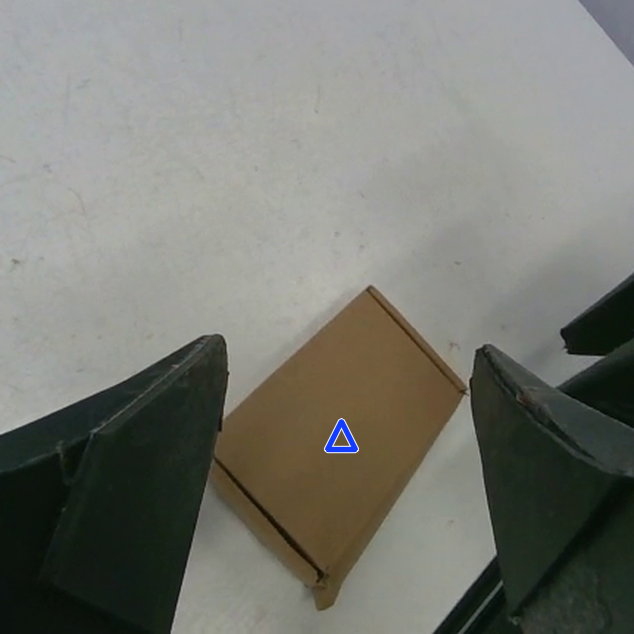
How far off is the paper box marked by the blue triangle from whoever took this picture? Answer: The distance from the camera to the paper box marked by the blue triangle is 294mm.
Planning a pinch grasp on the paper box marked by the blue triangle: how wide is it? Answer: The width of the paper box marked by the blue triangle is 90mm.
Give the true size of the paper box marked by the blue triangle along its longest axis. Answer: The longest side of the paper box marked by the blue triangle is approximately 136mm.
